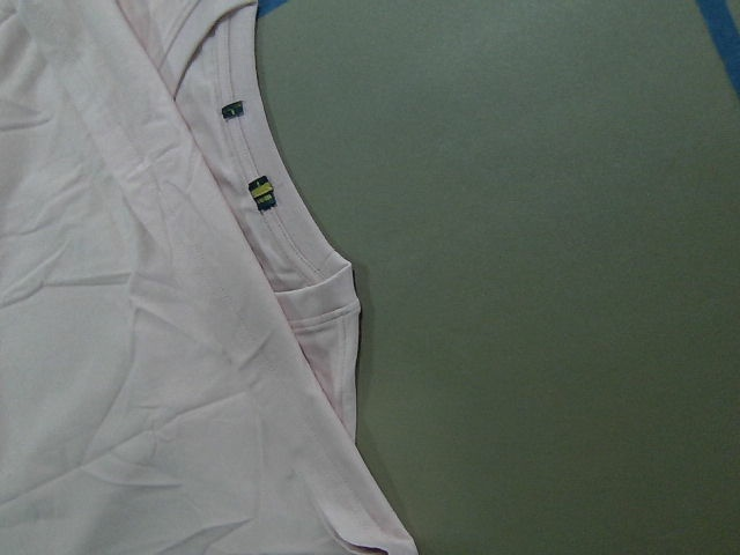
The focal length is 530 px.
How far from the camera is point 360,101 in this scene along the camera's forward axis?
0.904 feet

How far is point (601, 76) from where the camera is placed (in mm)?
241

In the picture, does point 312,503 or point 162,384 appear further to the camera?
point 162,384

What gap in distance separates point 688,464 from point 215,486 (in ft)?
0.795

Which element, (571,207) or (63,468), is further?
(63,468)

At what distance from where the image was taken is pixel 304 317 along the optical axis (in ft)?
0.946

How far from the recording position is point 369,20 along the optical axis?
0.273 meters

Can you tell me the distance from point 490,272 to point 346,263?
0.074 metres

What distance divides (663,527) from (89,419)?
1.046 ft

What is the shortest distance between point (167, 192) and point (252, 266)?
70 millimetres

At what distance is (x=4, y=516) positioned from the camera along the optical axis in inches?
13.70

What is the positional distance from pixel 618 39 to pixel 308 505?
276 millimetres

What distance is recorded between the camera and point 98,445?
1.075 feet

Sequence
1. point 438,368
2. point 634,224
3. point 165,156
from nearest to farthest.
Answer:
1. point 634,224
2. point 438,368
3. point 165,156

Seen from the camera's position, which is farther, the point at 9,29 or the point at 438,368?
the point at 9,29

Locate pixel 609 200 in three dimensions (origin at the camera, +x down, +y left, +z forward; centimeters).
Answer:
(-3.4, -10.8, 24.1)

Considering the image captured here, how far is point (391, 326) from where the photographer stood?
27.3 cm

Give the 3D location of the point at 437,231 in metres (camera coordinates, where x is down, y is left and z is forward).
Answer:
(-0.022, -0.033, 0.265)

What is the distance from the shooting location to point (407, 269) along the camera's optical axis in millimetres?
270

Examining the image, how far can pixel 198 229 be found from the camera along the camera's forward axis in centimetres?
30.4

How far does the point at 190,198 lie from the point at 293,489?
0.172 meters

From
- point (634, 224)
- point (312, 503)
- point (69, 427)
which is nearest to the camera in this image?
point (634, 224)

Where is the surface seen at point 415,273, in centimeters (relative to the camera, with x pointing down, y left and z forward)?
(-0.1, -2.2, 26.9)
